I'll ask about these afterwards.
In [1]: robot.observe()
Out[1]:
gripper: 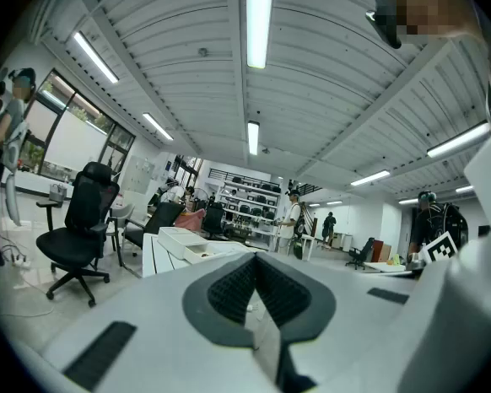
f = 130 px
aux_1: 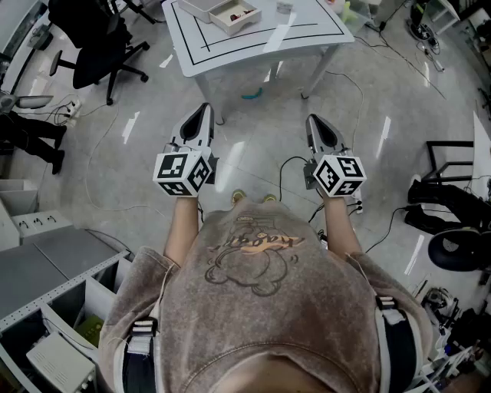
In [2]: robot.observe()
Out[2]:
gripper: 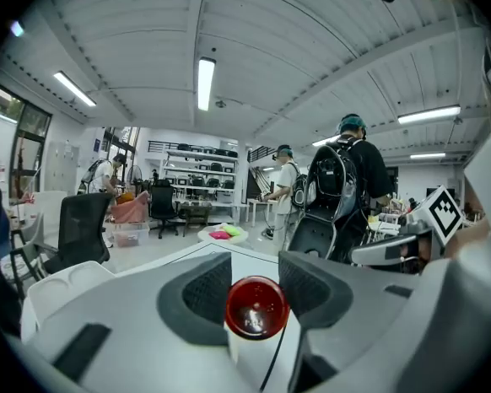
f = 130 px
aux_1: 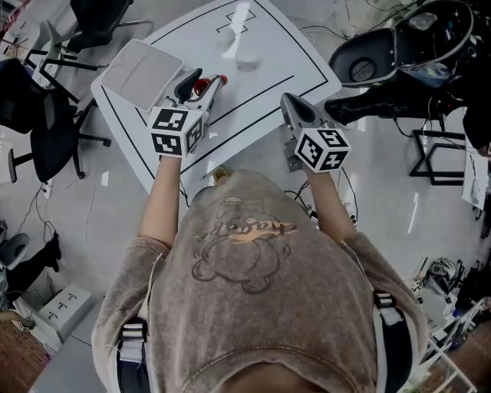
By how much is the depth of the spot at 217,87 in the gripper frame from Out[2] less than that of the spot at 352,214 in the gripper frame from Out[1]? 2.82 m
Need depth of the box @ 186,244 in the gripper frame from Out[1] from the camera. 0.58 m
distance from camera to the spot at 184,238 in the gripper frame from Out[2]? 2.28 m
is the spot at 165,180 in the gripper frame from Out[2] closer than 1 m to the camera no
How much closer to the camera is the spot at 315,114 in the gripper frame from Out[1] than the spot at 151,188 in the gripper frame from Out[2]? 0.63 m
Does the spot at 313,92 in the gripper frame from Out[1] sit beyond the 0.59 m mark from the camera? yes
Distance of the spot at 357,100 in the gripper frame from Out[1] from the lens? 1.13 m
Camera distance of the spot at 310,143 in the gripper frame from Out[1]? 2.54 m
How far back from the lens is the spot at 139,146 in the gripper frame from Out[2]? 4.31 m
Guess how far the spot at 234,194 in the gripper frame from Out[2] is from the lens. 3.54 m
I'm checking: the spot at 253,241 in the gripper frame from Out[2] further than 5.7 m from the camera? no
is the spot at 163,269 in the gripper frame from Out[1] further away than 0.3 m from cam yes
